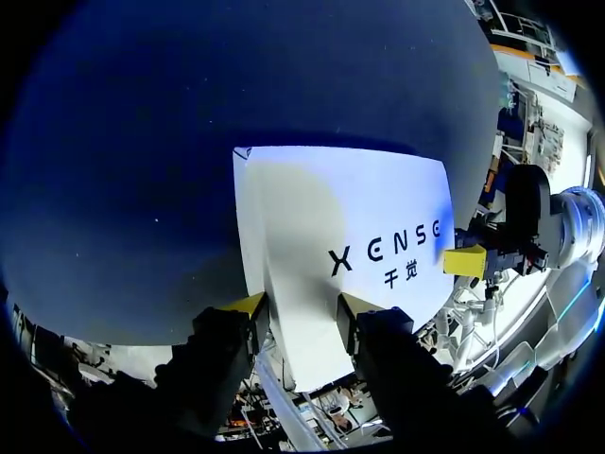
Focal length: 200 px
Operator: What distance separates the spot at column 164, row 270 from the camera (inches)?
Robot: 5.4 inches
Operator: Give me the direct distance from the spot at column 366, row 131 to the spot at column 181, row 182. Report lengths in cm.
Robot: 15.7 centimetres
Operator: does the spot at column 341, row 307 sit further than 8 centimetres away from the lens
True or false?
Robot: true
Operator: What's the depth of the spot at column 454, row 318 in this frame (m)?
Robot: 1.357 metres
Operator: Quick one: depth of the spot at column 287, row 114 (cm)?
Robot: 12.7 centimetres
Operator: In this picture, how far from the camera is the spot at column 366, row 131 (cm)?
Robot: 16.2 centimetres
